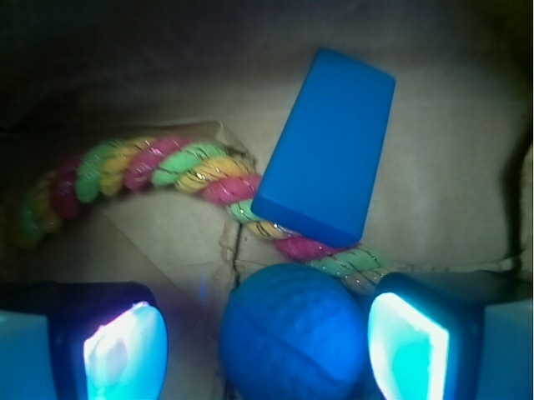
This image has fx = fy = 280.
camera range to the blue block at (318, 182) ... 7 centimetres
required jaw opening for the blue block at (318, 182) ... 3 centimetres
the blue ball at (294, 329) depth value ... 6 centimetres
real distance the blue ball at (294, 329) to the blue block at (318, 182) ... 4 centimetres
